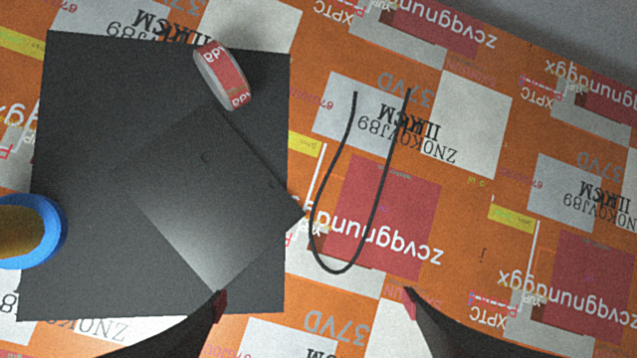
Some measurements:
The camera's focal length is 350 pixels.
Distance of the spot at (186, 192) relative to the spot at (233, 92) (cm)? 14
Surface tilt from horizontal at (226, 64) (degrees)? 7
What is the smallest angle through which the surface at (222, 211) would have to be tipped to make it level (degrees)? 0
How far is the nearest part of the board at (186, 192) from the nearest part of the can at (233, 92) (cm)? 1
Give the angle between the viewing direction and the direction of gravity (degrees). 12
